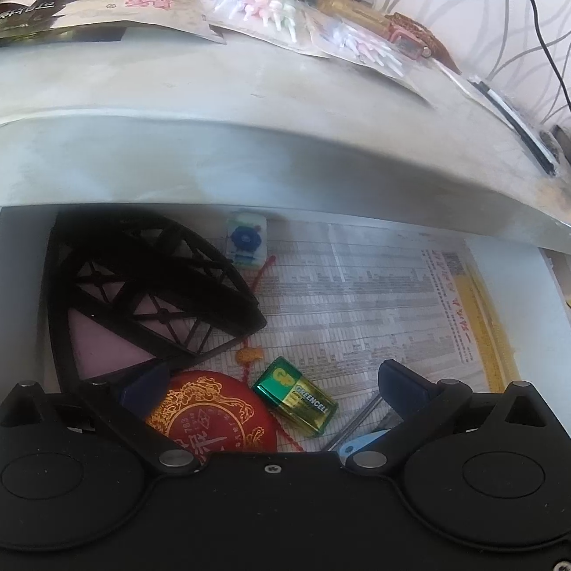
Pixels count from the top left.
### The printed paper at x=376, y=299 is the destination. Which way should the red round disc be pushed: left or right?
right

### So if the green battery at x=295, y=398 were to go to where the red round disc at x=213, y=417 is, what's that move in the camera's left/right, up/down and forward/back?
left: 0.038 m, down: 0.004 m and back: 0.018 m

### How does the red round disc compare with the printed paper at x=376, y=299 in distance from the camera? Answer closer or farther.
closer

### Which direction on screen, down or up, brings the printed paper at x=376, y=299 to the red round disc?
down

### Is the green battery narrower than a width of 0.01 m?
no

